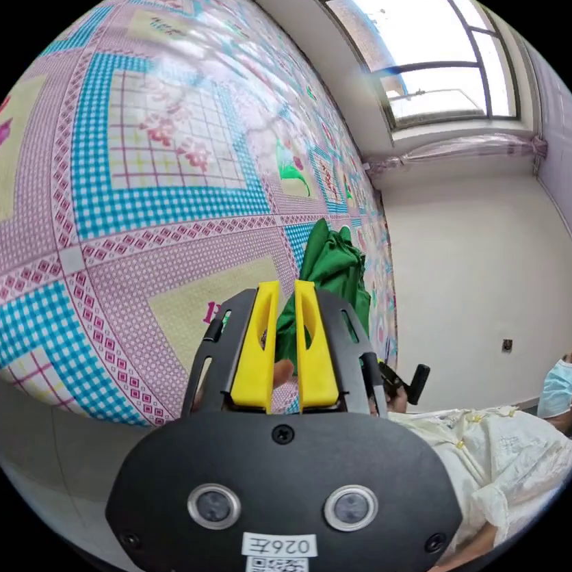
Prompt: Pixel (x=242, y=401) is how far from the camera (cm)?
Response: Pixel (x=242, y=401) is at a depth of 6 centimetres.

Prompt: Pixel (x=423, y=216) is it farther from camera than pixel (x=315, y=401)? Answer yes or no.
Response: Yes

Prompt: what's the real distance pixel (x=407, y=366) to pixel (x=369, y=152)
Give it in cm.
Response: Between pixel (x=407, y=366) and pixel (x=369, y=152), the distance is 206 centimetres.

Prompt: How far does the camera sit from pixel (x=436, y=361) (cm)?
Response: Pixel (x=436, y=361) has a depth from the camera of 136 centimetres.

